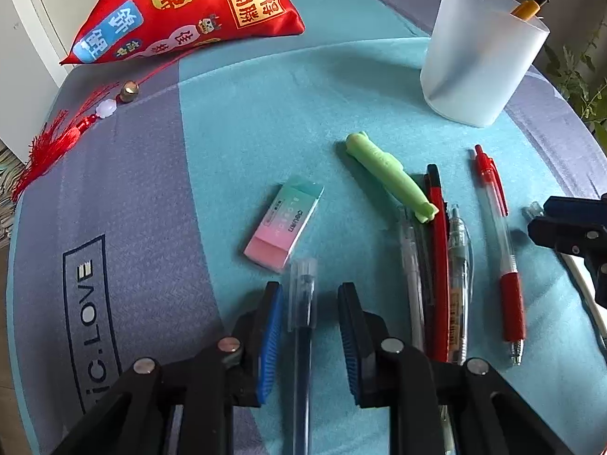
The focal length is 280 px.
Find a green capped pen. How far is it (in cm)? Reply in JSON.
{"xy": [388, 174], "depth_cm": 14.2}
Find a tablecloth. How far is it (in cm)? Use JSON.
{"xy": [244, 112], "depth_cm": 17.7}
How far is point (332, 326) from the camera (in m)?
0.121
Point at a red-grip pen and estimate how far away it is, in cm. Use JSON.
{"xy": [512, 303], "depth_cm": 11.7}
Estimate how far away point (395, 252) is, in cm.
13.7
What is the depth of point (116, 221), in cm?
14.0
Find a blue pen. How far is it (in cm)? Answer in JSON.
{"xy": [302, 362], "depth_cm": 11.2}
